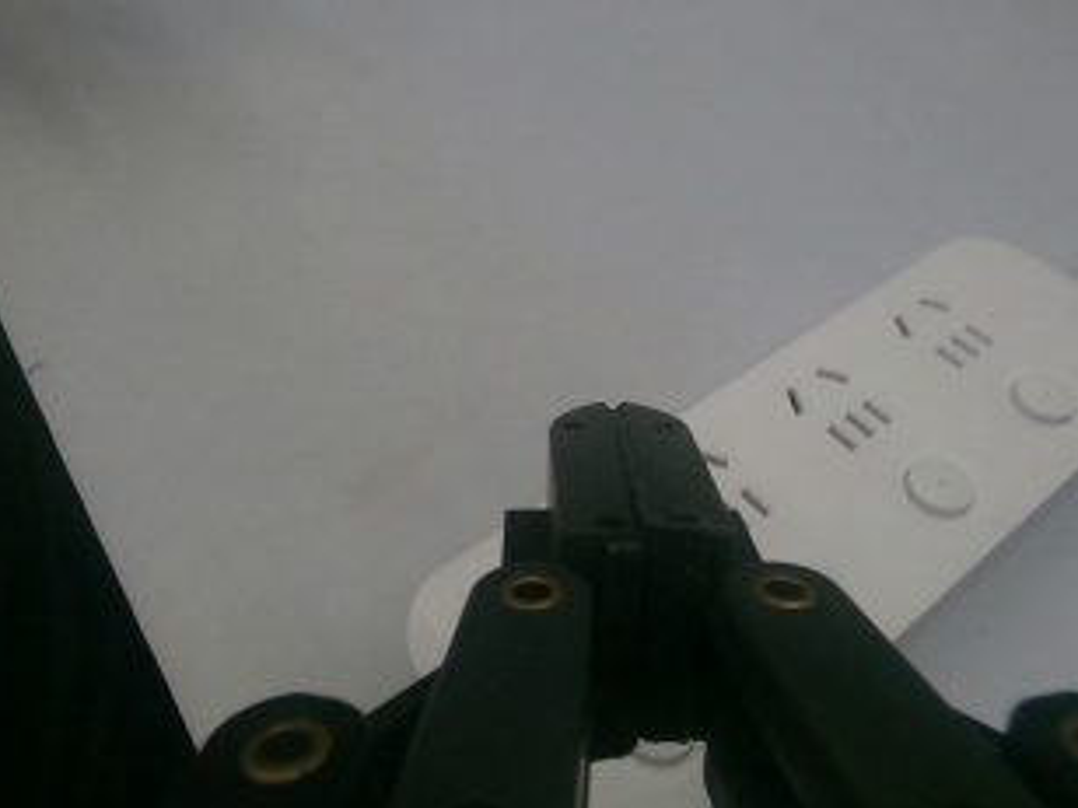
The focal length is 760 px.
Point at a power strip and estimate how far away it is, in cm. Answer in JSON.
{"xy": [894, 438], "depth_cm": 17.7}
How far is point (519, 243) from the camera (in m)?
0.266
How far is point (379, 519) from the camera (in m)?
0.199
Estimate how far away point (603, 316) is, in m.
0.244
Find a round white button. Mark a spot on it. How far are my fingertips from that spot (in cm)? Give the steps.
Where the fingertips would meet: pixel (591, 463), depth ≈ 11.2 cm
Round white button: pixel (936, 480), depth ≈ 16.9 cm
Forward = object depth - fingertip depth = 16.9 - 11.2 = 5.7 cm
Right of the fingertips ≈ 8.1 cm
Down from the fingertips ≈ 0.7 cm
Total distance = sqrt(forward^2 + right^2 + down^2) = sqrt(5.7^2 + 8.1^2 + 0.7^2) = 9.9 cm
